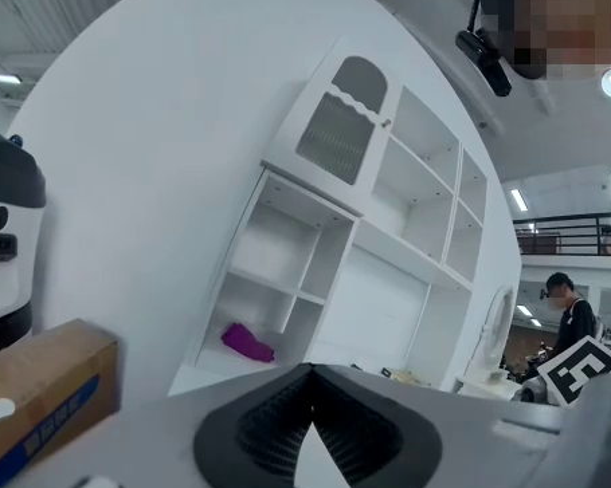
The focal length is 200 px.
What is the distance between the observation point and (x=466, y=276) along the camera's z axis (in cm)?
78.9

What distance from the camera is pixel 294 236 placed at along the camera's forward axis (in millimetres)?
742

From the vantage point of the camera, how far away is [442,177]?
32.38 inches

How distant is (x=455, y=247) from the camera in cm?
90.2

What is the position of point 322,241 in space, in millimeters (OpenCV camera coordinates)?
(59, -8, 691)

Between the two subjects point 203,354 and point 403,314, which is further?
point 403,314

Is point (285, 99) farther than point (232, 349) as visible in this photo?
Yes

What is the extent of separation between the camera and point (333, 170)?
519 mm

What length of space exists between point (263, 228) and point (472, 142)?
1.769 m

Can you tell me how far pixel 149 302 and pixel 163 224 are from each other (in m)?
0.260

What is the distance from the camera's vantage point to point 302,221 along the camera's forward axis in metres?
0.751

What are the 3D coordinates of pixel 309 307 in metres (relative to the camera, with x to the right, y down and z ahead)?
(0.011, 0.187, 0.573)

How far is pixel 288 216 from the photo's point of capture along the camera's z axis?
0.737 meters

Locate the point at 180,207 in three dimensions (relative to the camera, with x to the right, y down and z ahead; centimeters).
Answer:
(-41.1, -12.9, 61.5)

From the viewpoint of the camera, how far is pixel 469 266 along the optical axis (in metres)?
0.797

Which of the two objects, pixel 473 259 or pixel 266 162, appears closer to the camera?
pixel 266 162

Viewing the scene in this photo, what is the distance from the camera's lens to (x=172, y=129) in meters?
0.618

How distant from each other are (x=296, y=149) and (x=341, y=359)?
803 millimetres

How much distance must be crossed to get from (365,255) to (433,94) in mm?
1341

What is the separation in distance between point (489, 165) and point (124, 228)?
247.5 cm

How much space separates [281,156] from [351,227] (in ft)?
0.848

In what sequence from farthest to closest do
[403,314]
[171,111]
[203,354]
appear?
[403,314] > [171,111] > [203,354]

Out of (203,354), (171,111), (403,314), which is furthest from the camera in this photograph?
(403,314)
